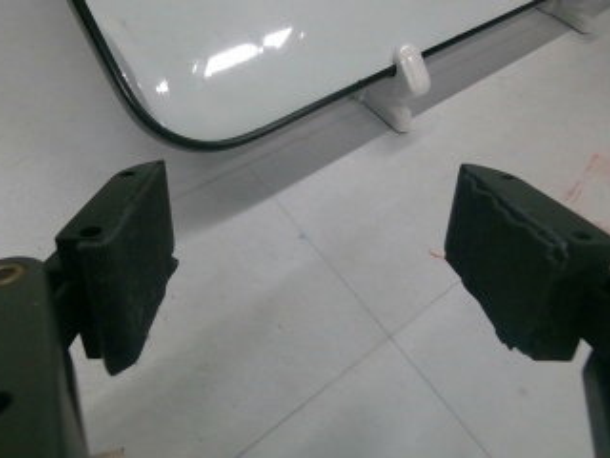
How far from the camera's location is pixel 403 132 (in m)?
0.204

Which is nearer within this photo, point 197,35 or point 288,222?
point 197,35

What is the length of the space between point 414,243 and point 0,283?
0.140m

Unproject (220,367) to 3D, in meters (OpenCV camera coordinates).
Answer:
(-0.028, 0.045, 0.133)

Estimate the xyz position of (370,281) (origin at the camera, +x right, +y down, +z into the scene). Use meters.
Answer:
(0.025, 0.020, 0.158)

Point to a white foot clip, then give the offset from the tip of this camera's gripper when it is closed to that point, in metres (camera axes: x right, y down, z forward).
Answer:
(410, 71), offset (0.045, -0.062, 0.069)

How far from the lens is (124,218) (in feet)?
0.257

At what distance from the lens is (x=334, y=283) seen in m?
0.155

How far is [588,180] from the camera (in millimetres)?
203

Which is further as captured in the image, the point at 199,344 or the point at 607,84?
the point at 607,84

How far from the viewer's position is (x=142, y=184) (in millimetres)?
91

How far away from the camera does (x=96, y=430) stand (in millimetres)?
118

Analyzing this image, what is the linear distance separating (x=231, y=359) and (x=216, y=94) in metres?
0.089

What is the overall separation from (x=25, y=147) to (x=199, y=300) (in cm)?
10.4

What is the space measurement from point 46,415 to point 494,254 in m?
0.086

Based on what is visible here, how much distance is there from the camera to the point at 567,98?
0.236 meters

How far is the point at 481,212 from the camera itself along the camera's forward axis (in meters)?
0.095

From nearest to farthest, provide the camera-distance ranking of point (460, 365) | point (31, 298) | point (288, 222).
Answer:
point (31, 298)
point (460, 365)
point (288, 222)
